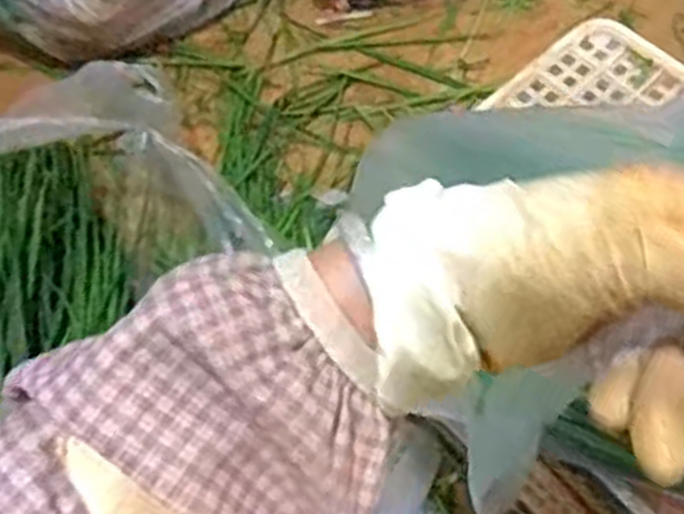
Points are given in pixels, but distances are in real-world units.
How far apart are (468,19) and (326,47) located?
0.622 ft

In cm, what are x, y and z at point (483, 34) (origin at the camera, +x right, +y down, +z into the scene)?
(18.3, -28.8, 112.9)

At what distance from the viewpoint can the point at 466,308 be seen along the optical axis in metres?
0.248

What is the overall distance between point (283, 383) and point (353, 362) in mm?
23

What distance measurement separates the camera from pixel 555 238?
0.774ft

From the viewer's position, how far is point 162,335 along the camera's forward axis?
25.3 cm

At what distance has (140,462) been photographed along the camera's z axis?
0.252 meters

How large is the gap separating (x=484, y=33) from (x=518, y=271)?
94.8 centimetres

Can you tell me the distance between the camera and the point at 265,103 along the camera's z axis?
1.140m

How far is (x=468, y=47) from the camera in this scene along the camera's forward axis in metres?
1.124

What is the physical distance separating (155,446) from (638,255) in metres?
0.137

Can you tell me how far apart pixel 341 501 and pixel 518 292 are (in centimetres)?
7.8

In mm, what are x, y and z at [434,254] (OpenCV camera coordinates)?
(26, -1, 245)

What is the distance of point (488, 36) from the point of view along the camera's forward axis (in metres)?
1.124

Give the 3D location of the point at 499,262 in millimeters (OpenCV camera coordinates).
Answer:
(43, 1, 240)

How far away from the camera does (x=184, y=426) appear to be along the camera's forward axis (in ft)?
0.845

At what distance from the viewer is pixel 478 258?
242 mm
